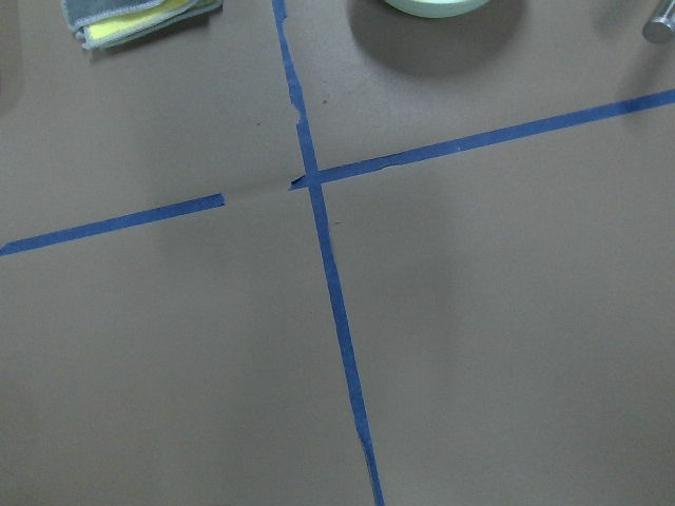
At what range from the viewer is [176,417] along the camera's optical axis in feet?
1.218

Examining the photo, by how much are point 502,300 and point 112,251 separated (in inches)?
11.88

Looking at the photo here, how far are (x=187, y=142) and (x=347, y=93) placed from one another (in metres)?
0.132

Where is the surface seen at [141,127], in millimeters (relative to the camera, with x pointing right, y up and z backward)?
(-158, 100, -390)

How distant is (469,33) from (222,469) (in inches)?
14.94

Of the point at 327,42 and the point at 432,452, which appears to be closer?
the point at 432,452

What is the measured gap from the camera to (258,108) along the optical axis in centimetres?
38.2

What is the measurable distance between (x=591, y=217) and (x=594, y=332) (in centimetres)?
8.3

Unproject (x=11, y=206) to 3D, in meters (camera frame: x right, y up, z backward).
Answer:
(-0.267, 0.037, -0.396)

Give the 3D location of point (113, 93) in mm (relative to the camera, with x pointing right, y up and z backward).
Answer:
(-183, 128, -395)

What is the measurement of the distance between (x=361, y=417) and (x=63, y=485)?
23.7 cm

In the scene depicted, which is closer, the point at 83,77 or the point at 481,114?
the point at 481,114

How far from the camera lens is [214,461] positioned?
0.366m

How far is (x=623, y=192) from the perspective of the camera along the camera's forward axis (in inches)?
13.88

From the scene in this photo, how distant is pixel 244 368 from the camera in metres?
0.369

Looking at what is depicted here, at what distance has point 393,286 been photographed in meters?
0.363

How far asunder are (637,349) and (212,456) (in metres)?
0.319

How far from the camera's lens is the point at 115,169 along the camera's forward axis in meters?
0.390

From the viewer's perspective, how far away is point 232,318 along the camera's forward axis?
1.222ft

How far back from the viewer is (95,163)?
1.285ft

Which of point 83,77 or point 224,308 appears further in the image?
point 83,77
